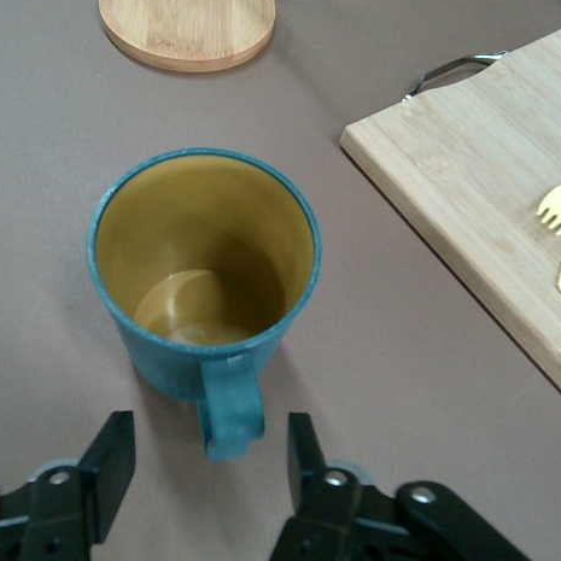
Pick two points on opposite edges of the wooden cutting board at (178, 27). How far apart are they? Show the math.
Actual size ≈ 12.6 cm
Opposite edges: (105, 27), (272, 27)
Size in the image = 272 - 105 = 167 px
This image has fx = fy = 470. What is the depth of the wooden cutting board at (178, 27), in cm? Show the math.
Distance from the camera = focal length × actual size / size in the image = 470 × 12.6 / 167 = 35.5 cm
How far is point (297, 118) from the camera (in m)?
0.330
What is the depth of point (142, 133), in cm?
31.1
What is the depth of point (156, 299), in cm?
23.8
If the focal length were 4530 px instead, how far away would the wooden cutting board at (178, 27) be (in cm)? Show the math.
Distance from the camera = focal length × actual size / size in the image = 4530 × 12.6 / 167 = 341.8 cm
